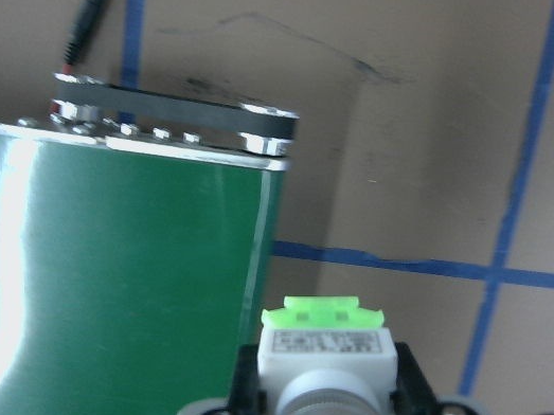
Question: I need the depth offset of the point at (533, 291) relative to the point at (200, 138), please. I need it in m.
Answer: Roughly 0.085 m farther from the camera.

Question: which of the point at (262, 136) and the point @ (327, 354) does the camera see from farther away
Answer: I'd go with the point at (262, 136).

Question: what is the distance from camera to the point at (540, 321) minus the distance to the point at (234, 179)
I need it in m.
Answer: The point at (540, 321) sits 0.095 m further back.

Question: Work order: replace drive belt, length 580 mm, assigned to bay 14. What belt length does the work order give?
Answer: The work order gives a belt length of 580 mm.

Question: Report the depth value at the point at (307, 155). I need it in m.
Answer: Around 0.290 m.

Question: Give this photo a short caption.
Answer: Gripper beside a green conveyor belt

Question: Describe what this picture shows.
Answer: A gripper with a bright green tip is seen next to a smooth green belt-like surface with a metal edge, on a grey-brown surface marked with blue lines.

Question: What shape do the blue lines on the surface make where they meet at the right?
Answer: A cross

